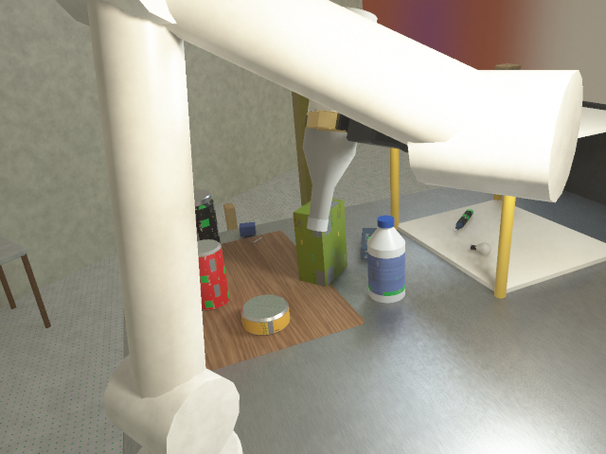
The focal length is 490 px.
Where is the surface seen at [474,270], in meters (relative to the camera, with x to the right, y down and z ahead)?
(0.339, 0.087, 0.967)

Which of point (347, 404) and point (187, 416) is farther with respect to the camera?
point (347, 404)

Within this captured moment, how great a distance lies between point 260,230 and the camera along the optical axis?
126.0 centimetres

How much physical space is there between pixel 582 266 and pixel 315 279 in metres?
0.524

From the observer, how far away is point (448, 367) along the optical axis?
0.732 metres

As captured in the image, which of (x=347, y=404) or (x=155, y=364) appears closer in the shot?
(x=155, y=364)

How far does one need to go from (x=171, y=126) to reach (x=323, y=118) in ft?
0.654

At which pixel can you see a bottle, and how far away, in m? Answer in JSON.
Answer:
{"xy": [386, 262], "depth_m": 0.871}

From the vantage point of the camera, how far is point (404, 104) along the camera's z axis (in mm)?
375

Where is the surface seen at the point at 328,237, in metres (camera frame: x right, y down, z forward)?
(0.049, 0.021, 0.950)

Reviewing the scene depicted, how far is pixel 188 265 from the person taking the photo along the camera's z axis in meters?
0.472

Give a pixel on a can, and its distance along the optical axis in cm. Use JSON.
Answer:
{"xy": [212, 275], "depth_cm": 89.7}

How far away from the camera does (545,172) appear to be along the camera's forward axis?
349 millimetres

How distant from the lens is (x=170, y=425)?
470 millimetres

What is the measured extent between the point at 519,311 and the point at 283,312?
1.337 ft

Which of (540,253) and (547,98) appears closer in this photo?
(547,98)

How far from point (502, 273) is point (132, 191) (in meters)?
0.678

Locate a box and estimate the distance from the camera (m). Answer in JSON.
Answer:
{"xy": [321, 247], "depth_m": 0.940}

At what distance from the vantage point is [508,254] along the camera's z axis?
85.5cm

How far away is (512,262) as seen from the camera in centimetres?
98.6
